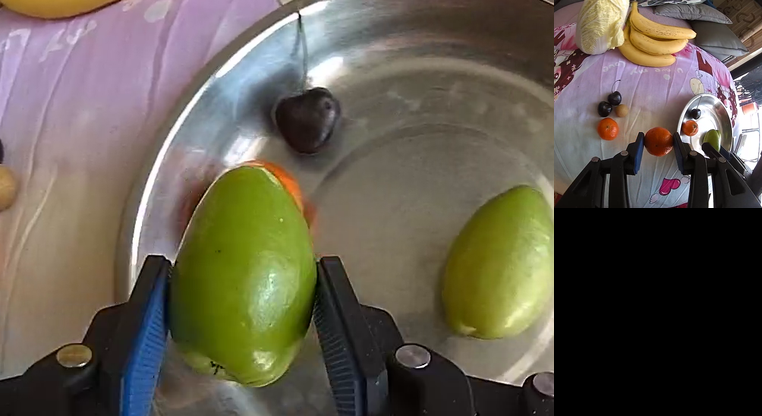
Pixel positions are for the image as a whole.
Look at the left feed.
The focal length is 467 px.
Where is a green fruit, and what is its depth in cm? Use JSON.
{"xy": [242, 279], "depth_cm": 10.1}
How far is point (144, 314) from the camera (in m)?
0.094
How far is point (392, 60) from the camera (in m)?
0.201
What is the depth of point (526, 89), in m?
0.176
